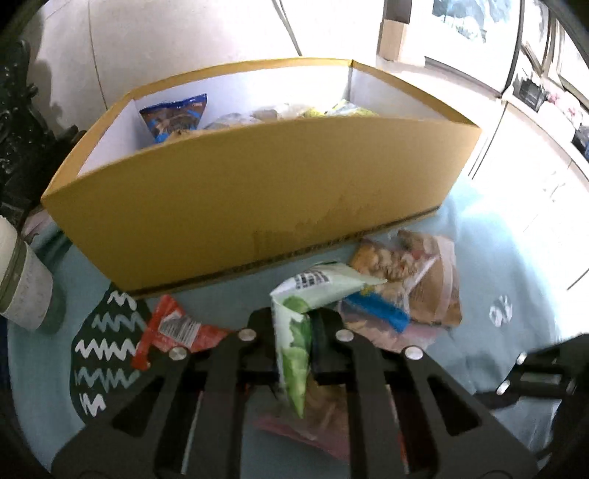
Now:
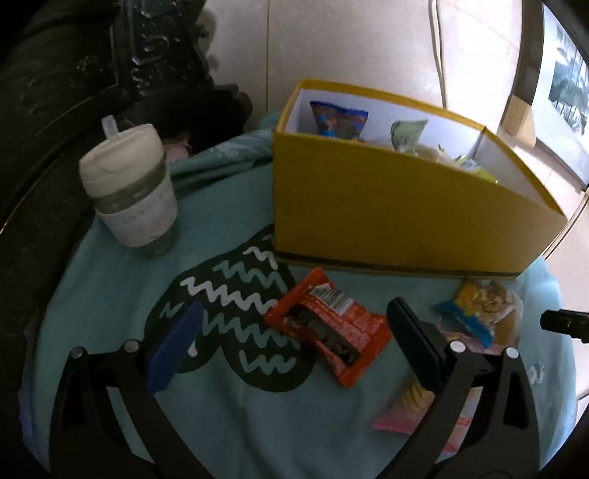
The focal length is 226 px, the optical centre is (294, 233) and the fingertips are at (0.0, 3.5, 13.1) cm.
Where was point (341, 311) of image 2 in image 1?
[189, 341]
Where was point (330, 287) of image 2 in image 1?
[180, 314]
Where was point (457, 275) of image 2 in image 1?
[350, 239]
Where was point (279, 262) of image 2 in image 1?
[137, 300]
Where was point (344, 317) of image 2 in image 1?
[194, 346]
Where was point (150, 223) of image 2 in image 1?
[34, 305]
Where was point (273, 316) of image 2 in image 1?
[137, 360]
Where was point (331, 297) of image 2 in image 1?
[176, 329]
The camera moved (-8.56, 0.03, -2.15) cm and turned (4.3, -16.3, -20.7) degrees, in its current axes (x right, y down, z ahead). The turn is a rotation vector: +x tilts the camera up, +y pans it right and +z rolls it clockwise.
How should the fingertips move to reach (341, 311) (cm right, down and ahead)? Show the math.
Match in image 1: (189, 341)
Lens distortion: too large to triangulate
Estimated depth ≈ 15.3 cm
Right of the camera ≈ 3.3 cm
Down from the camera ≈ 5.6 cm
Offset = (right, down, depth) − fingertips = (3.3, 5.6, 15.3) − (0.0, 3.5, 13.1) = (3.3, 2.1, 2.2) cm
Between the fingers? no
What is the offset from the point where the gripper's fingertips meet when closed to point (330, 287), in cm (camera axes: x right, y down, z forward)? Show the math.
Match in image 1: (180, 314)
Lens distortion: too large to triangulate
Estimated depth ≈ 17.2 cm
Right of the camera = (x − centre x) × depth ÷ focal length = (330 − 294) × 17.2 ÷ 226 = 2.7 cm
Down from the camera = (y − centre y) × depth ÷ focal length = (287 − 233) × 17.2 ÷ 226 = 4.1 cm
Offset = (right, down, depth) − fingertips = (2.7, 4.1, 17.2) − (0.0, 3.5, 13.1) = (2.7, 0.6, 4.1) cm
Between the fingers? no
